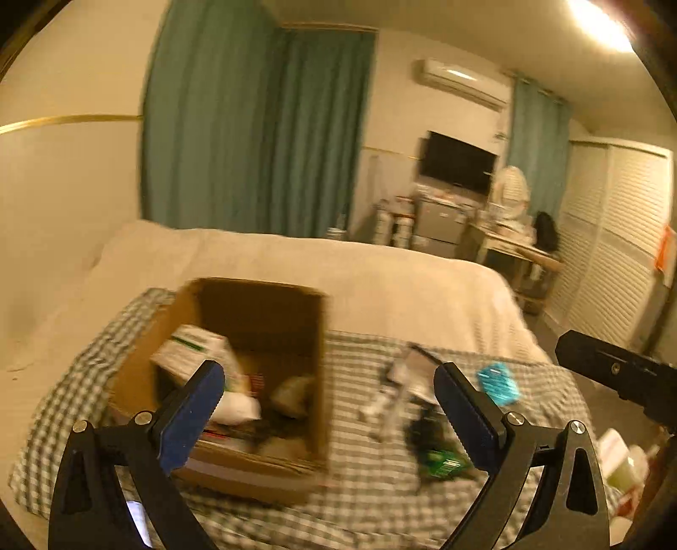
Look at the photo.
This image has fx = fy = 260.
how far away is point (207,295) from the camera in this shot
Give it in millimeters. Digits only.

385

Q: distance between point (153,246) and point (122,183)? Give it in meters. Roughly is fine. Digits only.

0.33

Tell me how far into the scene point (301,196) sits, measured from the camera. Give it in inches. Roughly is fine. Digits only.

85

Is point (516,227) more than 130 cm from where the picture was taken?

Yes

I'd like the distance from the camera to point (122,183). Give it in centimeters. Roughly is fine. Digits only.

68

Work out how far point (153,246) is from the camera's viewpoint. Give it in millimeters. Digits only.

678

